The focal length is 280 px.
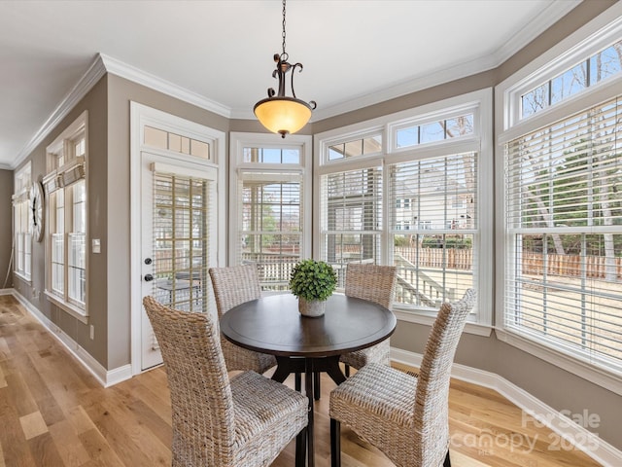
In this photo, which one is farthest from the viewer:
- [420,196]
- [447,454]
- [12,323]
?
[12,323]

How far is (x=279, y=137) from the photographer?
3533 millimetres

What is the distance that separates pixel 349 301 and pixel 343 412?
2.78 ft

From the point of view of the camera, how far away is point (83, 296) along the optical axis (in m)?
3.05

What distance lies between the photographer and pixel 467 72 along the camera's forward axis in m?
2.54

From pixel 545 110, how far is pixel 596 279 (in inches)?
46.6

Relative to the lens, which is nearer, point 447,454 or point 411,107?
point 447,454

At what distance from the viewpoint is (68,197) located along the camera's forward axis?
330cm

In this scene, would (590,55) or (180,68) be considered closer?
(590,55)

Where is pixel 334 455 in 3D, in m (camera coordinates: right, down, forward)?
(0.12, 1.14, 1.45)

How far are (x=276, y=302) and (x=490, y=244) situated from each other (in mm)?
1878

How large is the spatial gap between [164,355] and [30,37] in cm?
270

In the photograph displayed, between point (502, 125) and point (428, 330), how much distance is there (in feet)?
6.38

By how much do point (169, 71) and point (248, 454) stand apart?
3.05 meters

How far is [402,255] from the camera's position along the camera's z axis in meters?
2.95

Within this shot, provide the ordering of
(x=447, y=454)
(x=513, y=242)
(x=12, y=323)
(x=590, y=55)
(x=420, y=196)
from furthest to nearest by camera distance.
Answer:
(x=12, y=323) > (x=420, y=196) > (x=513, y=242) > (x=590, y=55) > (x=447, y=454)

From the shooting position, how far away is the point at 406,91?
2.87 meters

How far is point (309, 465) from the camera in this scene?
1.39m

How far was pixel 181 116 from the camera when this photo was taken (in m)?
3.04

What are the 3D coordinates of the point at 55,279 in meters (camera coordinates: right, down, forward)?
(-3.39, 0.61, 3.77)

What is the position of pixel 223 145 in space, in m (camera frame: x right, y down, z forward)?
(-1.07, -1.07, 3.44)

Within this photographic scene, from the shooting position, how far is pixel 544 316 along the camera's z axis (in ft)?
6.75
